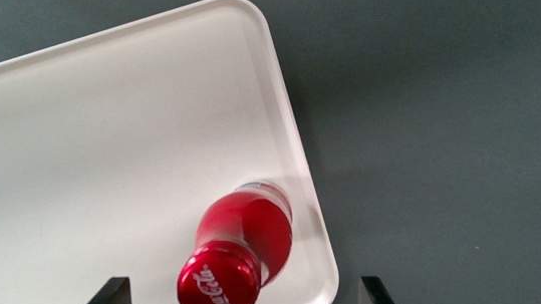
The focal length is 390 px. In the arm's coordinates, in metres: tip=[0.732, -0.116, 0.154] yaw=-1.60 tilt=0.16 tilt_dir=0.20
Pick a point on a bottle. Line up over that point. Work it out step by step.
Bottle: at (217, 296)
Going straight down, the gripper lands at: (241, 283)
Offset right in the picture ~ -0.005 m
Offset up in the picture ~ 0.004 m
Picture right, in the arm's axes = (cos(yaw), sin(yaw)) = (cos(-1.60), sin(-1.60)) = (-0.029, -1.000)
Picture up, in the arm's axes = (-sin(yaw), cos(yaw)) = (1.000, -0.029)
Move = offset right * picture right + offset up * picture up = -0.005 * (-0.029, -1.000) + 0.004 * (1.000, -0.029) = (0.004, 0.005) m
New position = tip + move = (0.732, -0.116) + (0.004, 0.005) = (0.736, -0.111) m
Length of the move = sqrt(0.004**2 + 0.005**2) = 0.006 m
Lined up before moving (within 0.02 m)? 0.006 < 0.02, so yes
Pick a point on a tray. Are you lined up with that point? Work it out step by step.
Tray: at (90, 147)
Going straight down, the gripper lands at: (241, 283)
Offset right in the picture ~ -0.139 m
Offset up in the picture ~ 0.063 m
Picture right, in the arm's axes = (cos(yaw), sin(yaw)) = (cos(-1.60), sin(-1.60)) = (-0.029, -1.000)
Picture up, in the arm's axes = (-sin(yaw), cos(yaw)) = (1.000, -0.029)
Move = offset right * picture right + offset up * picture up = -0.139 * (-0.029, -1.000) + 0.063 * (1.000, -0.029) = (0.067, 0.137) m
New position = tip + move = (0.732, -0.116) + (0.067, 0.137) = (0.799, 0.021) m
Length of the move = sqrt(0.067**2 + 0.137**2) = 0.153 m
Lined up (within 0.02 m)? 0.153 >= 0.02, so no
